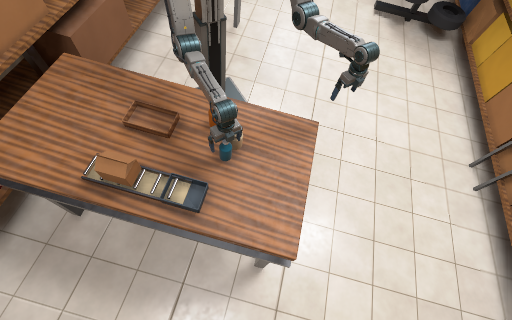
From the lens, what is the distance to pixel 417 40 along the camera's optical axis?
10.203ft

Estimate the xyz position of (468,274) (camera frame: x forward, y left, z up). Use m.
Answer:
(1.851, -1.502, -0.809)

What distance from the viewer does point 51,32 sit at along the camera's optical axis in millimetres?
1613

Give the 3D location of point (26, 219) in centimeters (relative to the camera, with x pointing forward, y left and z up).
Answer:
(170.1, 149.0, -38.6)

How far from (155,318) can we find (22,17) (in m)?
1.771

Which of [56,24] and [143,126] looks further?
[56,24]

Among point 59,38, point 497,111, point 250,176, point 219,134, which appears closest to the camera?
point 219,134

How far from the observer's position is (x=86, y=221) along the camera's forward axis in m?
1.736

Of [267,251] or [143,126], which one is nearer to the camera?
[267,251]

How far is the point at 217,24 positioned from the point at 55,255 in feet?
5.581

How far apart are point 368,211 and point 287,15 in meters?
2.387

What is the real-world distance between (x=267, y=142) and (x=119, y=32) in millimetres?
1642

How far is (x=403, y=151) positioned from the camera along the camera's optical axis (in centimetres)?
230.4

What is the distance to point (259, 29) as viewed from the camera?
113.42 inches

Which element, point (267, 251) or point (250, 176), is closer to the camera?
point (267, 251)

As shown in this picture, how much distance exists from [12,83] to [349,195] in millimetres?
2560

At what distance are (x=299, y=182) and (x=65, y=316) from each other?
152.7cm

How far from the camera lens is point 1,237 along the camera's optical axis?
1.636 meters

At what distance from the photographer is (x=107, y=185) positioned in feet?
3.407

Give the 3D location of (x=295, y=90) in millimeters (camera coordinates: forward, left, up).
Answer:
(2507, -378, 665)

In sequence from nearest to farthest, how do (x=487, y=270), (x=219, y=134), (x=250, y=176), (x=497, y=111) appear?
1. (x=219, y=134)
2. (x=250, y=176)
3. (x=487, y=270)
4. (x=497, y=111)

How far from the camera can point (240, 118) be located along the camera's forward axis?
1.309 m

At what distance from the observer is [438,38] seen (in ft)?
10.424
